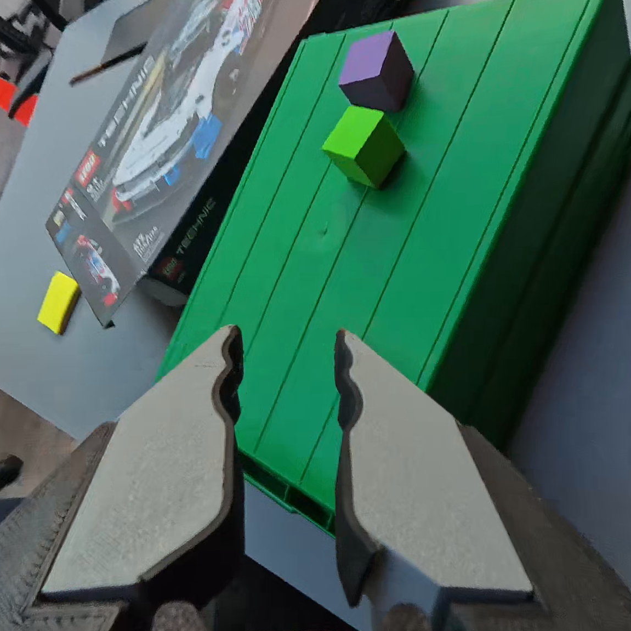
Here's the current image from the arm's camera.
Give the depth of the spot at pixel [182, 392] relative to the camera. Use a full sentence.
Answer:
The distance between the lens and the spot at pixel [182, 392] is 10.1 centimetres.
I need to know: is the spot at pixel [182, 380] nearer the camera than the spot at pixel [629, 367] is? True or false?
Answer:
true
Give the depth of the spot at pixel [32, 573] relative to the camera. Use a full sentence.
Answer:
Relative to the camera, the spot at pixel [32, 573] sits at a depth of 5.7 centimetres.
